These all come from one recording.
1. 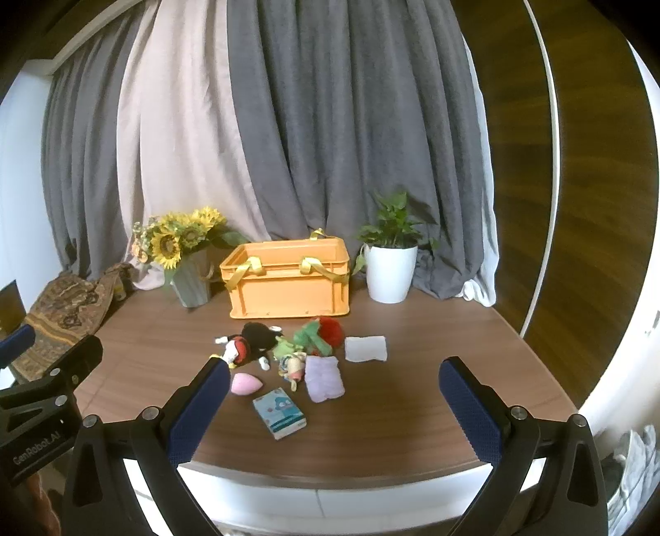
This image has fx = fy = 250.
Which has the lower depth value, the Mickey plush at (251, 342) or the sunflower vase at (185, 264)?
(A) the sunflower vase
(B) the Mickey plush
B
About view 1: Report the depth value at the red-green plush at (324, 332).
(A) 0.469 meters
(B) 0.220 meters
A
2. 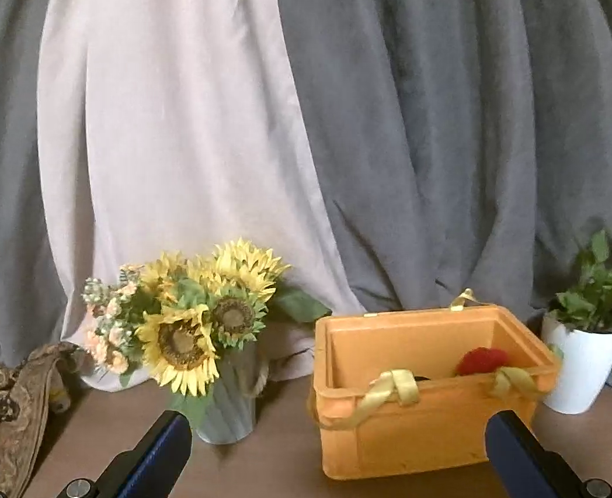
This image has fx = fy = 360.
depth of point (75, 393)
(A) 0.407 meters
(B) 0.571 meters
B
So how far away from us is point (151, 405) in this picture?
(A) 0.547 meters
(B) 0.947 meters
A
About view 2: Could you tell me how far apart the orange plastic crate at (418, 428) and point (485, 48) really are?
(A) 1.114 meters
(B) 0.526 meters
B
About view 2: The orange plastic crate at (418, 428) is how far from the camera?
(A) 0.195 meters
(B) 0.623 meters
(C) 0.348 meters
C
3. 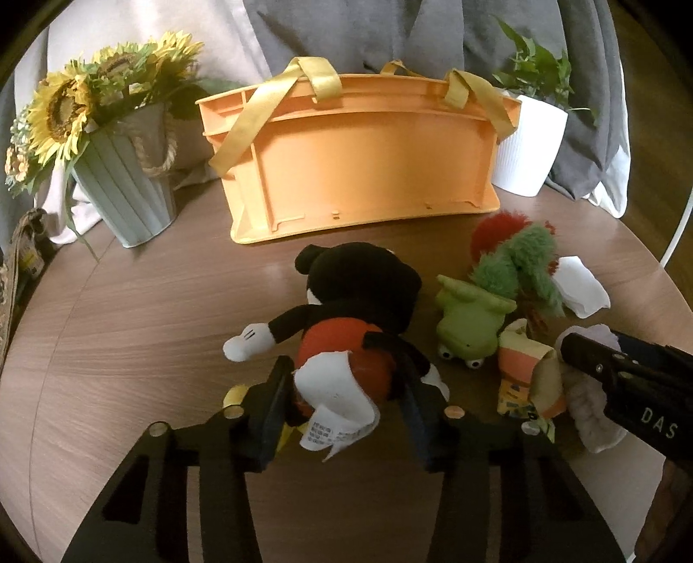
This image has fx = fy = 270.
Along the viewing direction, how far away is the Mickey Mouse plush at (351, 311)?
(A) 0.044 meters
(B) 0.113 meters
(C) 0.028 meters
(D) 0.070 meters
B
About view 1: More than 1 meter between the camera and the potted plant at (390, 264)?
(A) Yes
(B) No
B
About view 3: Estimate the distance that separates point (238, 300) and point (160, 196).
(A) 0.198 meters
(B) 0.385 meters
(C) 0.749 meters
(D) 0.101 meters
A
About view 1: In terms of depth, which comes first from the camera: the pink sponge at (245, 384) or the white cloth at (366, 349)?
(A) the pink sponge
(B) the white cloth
A
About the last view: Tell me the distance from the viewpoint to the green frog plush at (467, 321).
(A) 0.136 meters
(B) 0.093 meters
A
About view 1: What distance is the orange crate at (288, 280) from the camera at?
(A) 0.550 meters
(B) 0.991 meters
A
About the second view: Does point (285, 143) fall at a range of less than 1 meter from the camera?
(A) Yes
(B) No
A
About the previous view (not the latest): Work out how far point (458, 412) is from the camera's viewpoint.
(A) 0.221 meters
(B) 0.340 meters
B
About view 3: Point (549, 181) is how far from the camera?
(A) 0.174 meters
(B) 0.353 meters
B
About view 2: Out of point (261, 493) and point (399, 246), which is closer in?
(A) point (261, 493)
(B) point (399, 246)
A
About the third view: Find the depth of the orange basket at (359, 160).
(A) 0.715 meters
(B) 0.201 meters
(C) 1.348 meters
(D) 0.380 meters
B
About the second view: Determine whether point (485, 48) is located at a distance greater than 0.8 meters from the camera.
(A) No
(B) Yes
A
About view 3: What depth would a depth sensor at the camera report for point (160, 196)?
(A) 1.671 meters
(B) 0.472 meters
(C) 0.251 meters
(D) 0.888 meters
C
